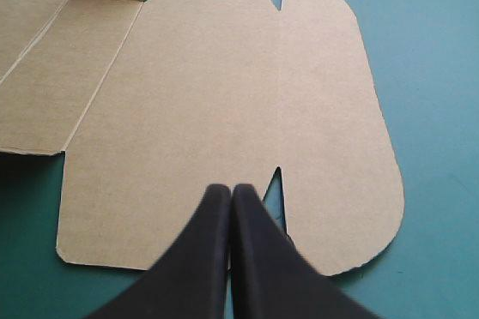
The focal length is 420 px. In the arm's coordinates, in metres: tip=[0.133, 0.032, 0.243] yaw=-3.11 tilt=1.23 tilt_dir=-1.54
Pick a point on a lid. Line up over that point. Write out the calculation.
Lid: at (227, 88)
Spot straight below the gripper: below the picture
Gap right in the picture ≈ 0.003 m
Gap up in the picture ≈ 0.260 m
Picture right, in the arm's axes = (cos(yaw), sin(yaw)) = (cos(-3.11), sin(-3.11)) = (-1.000, -0.032)
Picture up, in the arm's axes = (-sin(yaw), cos(yaw)) = (0.032, -1.000)
Move = gap right × picture right + gap up × picture up = 0.003 × (-1.000, -0.032) + 0.260 × (0.032, -1.000) = (0.005, -0.260) m
Goal = tip + move = (0.133, 0.032) + (0.005, -0.260) = (0.138, -0.228) m
Length of the move = √(0.005² + (-0.260)²) = 0.260 m
Lined up to begin with (within 0.02 m)? 0.260 ≥ 0.02, so no
